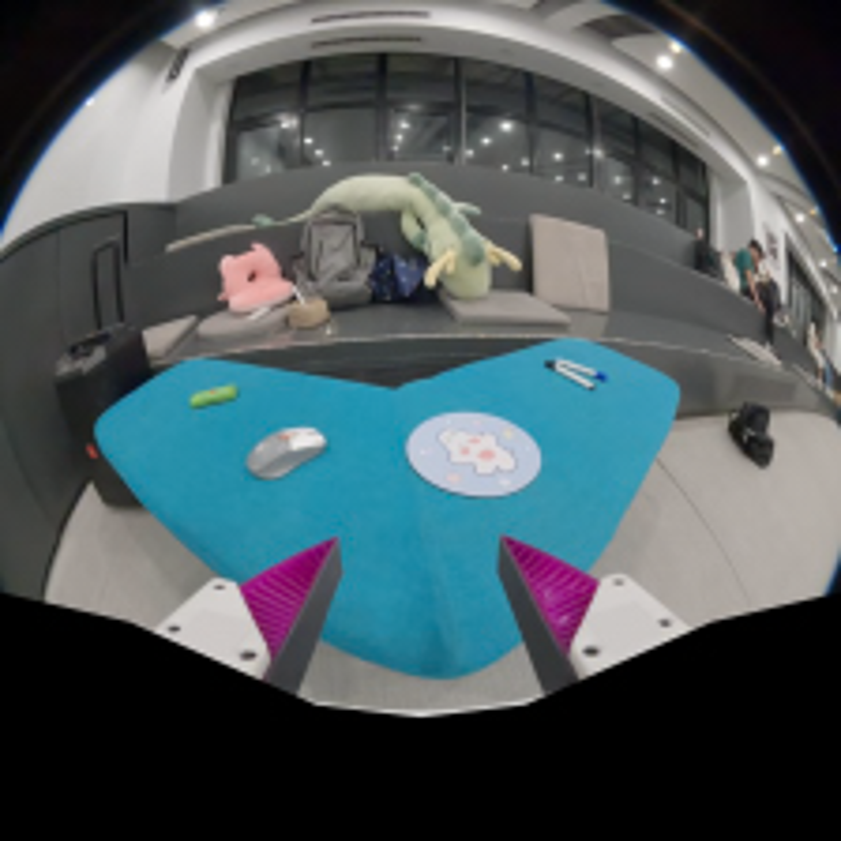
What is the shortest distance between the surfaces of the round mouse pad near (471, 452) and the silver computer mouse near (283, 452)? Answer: around 120 mm
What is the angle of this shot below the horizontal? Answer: around 32 degrees
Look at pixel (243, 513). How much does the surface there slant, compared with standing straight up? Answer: around 90 degrees
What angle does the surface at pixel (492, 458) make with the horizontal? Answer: around 2 degrees
